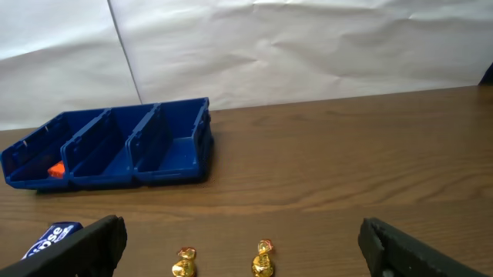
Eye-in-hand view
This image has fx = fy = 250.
The approach depth from the fingertips to the gold candy at (263, 266) is about 8.8cm.
Relative to where the jaws point in the wrist view, the gold candy at (263, 266) is 15.5cm down.
To aim the arm at the blue rectangular mint pack at (62, 229), jog it 22.5cm left and 16.6cm down.
